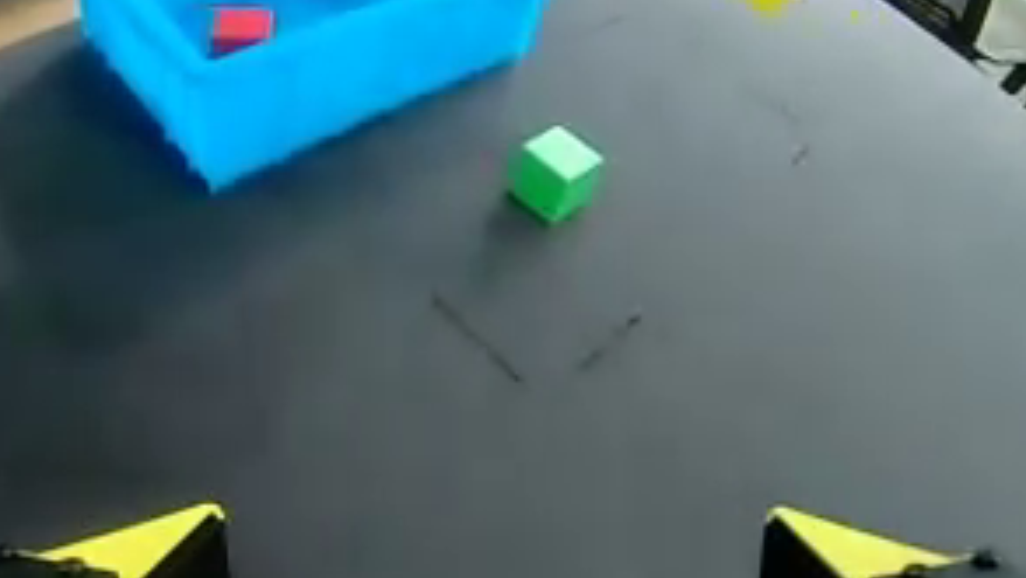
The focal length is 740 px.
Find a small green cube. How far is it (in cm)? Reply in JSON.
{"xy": [555, 166], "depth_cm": 33.4}
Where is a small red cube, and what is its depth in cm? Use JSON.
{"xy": [236, 26], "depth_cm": 34.4}
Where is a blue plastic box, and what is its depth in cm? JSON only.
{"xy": [393, 5], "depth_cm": 32.0}
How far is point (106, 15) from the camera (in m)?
0.320
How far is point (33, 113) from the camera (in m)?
0.326
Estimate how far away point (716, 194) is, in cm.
39.5
